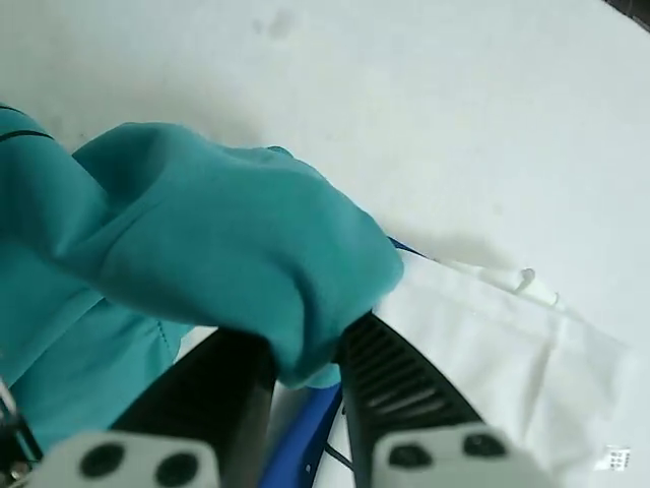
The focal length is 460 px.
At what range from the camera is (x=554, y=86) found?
30.4cm

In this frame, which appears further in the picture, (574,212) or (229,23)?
(574,212)

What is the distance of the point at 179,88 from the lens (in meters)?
0.24

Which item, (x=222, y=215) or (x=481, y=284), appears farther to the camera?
(x=481, y=284)

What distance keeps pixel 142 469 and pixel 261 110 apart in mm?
211

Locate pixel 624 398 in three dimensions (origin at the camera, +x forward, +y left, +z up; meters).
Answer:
(0.237, -0.149, -0.079)

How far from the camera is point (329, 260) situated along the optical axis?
126mm

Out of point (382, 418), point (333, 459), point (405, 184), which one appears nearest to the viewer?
point (382, 418)

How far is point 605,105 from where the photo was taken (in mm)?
314

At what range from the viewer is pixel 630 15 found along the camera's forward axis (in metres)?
0.32

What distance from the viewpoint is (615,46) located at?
1.049 ft

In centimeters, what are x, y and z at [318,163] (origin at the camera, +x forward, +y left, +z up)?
(25.9, 1.0, 4.6)

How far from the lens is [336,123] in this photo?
0.26m

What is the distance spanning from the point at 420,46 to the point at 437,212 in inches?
4.02

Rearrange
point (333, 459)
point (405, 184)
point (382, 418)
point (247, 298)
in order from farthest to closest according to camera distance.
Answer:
point (405, 184) > point (333, 459) > point (247, 298) > point (382, 418)

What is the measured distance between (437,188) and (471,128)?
0.05 m

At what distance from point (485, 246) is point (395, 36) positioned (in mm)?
139

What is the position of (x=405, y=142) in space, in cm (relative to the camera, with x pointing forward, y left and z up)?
(27.3, -4.2, 6.0)

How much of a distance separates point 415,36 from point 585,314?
0.679 ft

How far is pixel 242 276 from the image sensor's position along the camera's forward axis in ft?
0.40

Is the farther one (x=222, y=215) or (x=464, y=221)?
(x=464, y=221)

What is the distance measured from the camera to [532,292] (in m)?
0.25

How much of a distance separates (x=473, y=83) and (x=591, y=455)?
22.0cm
